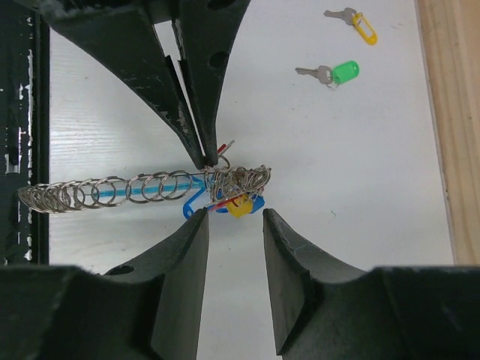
the key tag @ x=358, y=19 ahead of fingertips along the approach axis	34.2 centimetres
the key tag @ x=358, y=19 left-right relation to gripper	right
